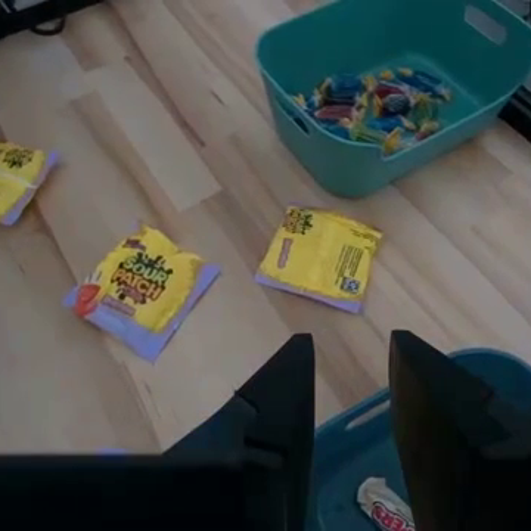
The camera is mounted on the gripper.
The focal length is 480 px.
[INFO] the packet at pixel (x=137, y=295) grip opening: 7.3 centimeters
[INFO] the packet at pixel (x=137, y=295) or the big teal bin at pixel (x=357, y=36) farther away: The big teal bin
